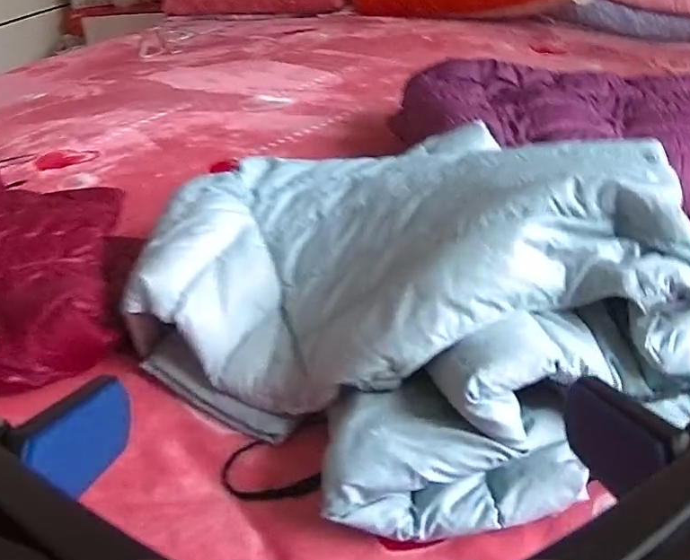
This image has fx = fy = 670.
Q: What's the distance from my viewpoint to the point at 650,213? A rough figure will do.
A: 34cm
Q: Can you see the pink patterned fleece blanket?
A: Yes
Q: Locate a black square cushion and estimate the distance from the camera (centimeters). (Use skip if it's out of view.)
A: skip
